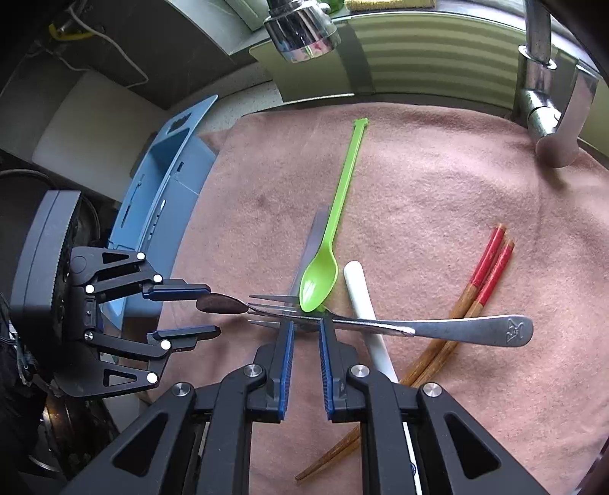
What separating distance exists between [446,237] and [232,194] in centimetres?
20.5

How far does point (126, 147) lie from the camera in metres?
0.410

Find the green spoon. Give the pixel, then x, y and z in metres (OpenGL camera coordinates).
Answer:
[319, 274], at (0.009, -0.007, -0.155)

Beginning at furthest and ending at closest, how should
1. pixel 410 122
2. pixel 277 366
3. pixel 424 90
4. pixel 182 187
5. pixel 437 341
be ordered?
pixel 182 187 > pixel 424 90 > pixel 410 122 > pixel 437 341 > pixel 277 366

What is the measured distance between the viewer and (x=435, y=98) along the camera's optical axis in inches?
7.26

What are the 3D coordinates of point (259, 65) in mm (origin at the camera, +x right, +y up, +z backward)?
(-83, 351, -298)

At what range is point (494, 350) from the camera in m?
0.100

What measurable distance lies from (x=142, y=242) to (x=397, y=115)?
29.1 cm

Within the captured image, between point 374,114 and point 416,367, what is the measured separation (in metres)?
0.205

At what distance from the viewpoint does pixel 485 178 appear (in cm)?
12.1

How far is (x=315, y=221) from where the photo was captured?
0.582 feet

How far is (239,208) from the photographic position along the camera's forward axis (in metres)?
0.221

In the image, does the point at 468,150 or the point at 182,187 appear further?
the point at 182,187

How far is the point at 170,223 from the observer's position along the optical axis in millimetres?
252

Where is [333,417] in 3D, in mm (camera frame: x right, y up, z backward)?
(9, -51, -66)

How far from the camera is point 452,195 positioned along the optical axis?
0.132 metres

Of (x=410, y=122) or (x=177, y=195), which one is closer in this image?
(x=410, y=122)

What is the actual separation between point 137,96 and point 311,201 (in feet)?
2.047
